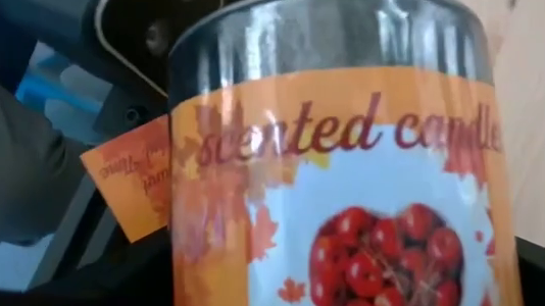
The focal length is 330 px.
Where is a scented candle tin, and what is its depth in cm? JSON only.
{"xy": [340, 180], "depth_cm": 5.8}
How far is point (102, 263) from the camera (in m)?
0.07
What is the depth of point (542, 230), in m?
0.12
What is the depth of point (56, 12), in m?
0.07
